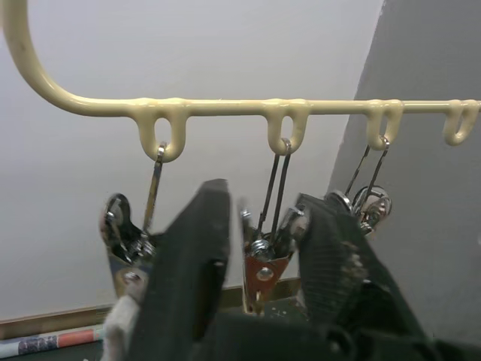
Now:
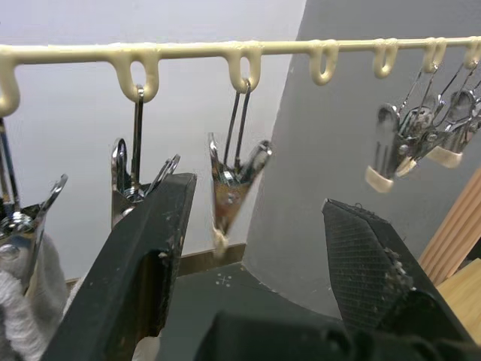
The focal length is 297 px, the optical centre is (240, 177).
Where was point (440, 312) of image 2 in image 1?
on the gripper
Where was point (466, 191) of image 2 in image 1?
out of view
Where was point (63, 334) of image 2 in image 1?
on the gripper
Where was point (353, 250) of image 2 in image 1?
on the gripper
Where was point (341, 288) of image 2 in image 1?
on the gripper
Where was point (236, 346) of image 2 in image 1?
on the gripper
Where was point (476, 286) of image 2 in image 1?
out of view
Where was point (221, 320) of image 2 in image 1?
on the gripper
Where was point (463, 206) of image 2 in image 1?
out of view
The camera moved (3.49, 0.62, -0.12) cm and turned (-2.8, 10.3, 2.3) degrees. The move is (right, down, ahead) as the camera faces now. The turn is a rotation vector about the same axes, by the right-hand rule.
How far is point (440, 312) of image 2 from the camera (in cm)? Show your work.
In image 1: it moves with the camera, so can't triangulate
Depth by eye ≈ 6.0 cm
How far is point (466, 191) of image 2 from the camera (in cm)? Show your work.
In image 1: out of view, so can't triangulate
Depth by eye ≈ 44.7 cm
